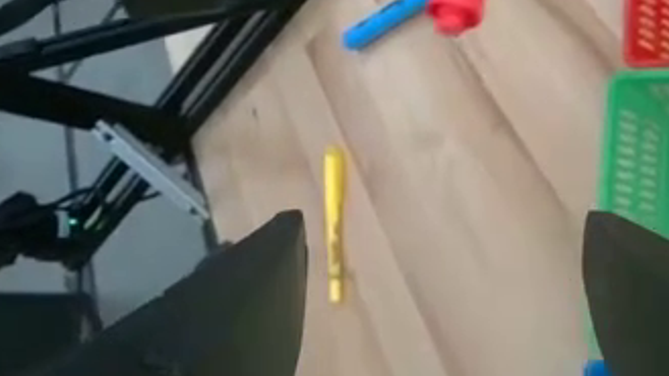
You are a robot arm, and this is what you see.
For the spot at (283, 106) versus the spot at (472, 118), the deeper object is the spot at (283, 106).
Of the spot at (29, 161) and the spot at (383, 45), the one with the larger depth is the spot at (29, 161).
The spot at (383, 45) lies at a distance from the spot at (283, 106) of about 13.6 centimetres.
